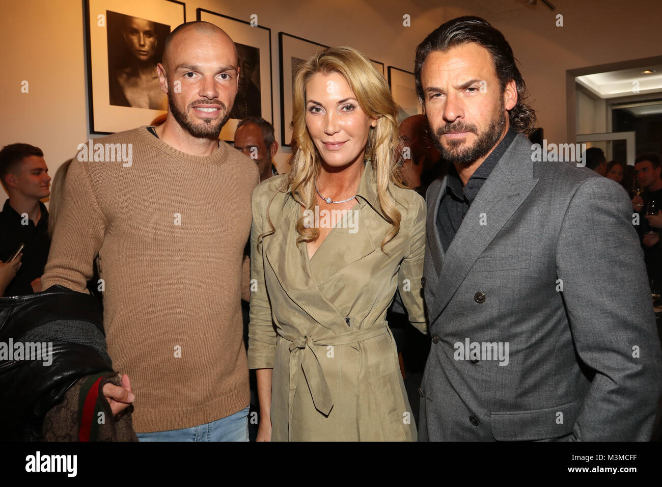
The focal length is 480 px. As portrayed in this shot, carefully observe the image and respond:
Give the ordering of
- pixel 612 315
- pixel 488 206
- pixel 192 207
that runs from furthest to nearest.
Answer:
pixel 192 207 → pixel 488 206 → pixel 612 315

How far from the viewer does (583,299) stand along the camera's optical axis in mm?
1345

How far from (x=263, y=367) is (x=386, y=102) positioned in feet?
3.96

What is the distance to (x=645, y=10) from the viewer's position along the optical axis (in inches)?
288

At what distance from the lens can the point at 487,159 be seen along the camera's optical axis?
1668 mm

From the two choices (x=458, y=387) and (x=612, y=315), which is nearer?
(x=612, y=315)

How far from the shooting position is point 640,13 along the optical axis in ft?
24.1

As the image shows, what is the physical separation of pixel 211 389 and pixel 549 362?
119 cm

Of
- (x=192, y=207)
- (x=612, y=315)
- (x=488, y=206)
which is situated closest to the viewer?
(x=612, y=315)

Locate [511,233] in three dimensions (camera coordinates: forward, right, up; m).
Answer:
(1.50, 0.56, 0.03)

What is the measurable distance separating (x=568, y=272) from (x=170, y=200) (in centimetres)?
138

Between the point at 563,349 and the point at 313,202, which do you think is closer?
the point at 563,349

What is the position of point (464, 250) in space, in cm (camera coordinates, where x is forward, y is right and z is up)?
(157, 43, -2)

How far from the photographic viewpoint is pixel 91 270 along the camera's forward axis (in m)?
1.78

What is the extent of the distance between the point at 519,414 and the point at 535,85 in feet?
26.7

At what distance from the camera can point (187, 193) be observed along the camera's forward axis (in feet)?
6.07

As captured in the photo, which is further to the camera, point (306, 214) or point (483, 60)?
point (306, 214)

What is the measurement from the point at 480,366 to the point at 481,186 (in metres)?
0.60

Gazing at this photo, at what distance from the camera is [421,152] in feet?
9.41

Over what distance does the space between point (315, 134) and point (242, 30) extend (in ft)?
10.1

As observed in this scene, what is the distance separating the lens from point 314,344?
72.3 inches

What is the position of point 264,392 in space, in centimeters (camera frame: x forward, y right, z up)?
(203, -28, -63)

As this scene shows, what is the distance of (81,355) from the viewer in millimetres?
1477
